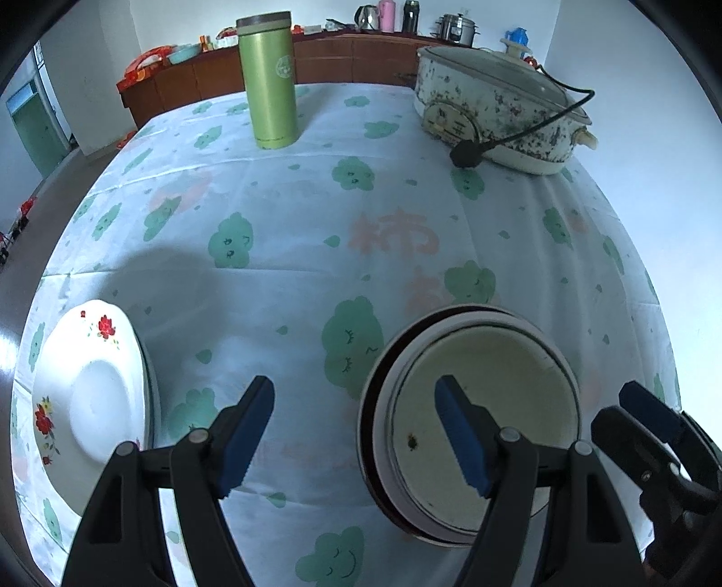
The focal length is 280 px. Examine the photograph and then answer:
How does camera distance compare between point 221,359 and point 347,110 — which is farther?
point 347,110

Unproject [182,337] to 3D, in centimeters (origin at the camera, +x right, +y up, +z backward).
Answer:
(-13.7, -2.3, -19.1)

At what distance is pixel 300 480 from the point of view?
5.93 inches

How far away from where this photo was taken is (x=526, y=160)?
274 mm

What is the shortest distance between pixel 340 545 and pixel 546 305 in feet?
0.846

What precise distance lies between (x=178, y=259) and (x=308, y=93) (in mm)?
414

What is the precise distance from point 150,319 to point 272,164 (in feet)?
0.719

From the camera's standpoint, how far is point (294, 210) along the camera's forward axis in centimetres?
25.1

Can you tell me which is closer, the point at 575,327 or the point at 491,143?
the point at 575,327

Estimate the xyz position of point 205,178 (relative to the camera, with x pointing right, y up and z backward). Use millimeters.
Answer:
(-183, 161, -279)

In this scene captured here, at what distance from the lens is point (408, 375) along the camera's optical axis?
121mm

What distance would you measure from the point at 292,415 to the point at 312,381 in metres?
0.027

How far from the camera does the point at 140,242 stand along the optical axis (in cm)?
23.5

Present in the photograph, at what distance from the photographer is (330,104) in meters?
0.376

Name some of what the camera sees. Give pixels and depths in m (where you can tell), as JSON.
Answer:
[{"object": "cloud-print tablecloth", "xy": [293, 226], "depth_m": 0.241}, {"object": "green thermos", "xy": [269, 81], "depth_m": 0.224}, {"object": "wooden sideboard", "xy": [361, 54]}, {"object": "speckled electric pot", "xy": [497, 113], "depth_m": 0.237}]

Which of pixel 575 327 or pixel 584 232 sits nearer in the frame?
pixel 575 327

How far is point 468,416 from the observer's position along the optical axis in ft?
0.281

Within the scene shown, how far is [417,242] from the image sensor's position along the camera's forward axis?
0.773ft
